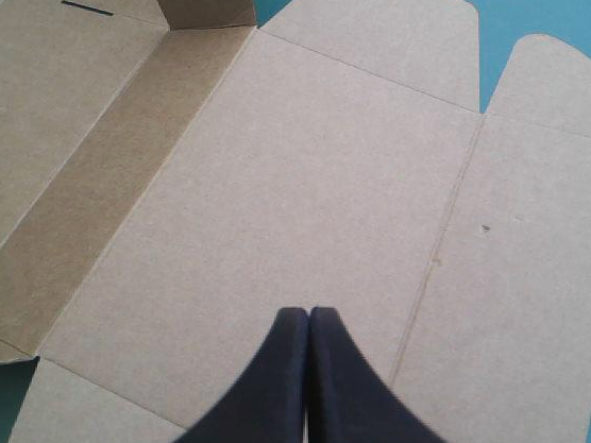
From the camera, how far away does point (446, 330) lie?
27.9 cm

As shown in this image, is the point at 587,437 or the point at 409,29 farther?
the point at 409,29

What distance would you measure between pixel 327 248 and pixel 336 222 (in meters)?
0.017

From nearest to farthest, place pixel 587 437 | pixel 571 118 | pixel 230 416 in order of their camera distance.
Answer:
pixel 230 416, pixel 587 437, pixel 571 118

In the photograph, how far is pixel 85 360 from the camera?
277 mm

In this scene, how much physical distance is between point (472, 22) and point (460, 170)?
0.453ft

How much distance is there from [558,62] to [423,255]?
0.188m

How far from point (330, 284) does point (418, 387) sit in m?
0.069

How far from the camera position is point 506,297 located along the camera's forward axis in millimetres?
288

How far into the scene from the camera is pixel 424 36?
0.381m

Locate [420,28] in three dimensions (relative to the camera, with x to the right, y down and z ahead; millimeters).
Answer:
(92, -143, 385)

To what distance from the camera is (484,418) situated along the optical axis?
263 mm

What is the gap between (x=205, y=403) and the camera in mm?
265

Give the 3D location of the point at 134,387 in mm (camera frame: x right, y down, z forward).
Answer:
(-81, 84, 271)

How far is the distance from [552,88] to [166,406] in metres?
0.313

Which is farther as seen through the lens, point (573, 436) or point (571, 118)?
point (571, 118)

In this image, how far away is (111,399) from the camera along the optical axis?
0.883 ft

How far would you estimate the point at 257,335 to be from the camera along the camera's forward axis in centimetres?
27.9

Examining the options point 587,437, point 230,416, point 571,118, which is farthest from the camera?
point 571,118

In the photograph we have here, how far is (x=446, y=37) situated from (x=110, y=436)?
334 millimetres

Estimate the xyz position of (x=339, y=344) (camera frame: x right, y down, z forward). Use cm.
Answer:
(0.8, 2.3, 10.0)

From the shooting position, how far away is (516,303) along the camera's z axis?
0.940ft
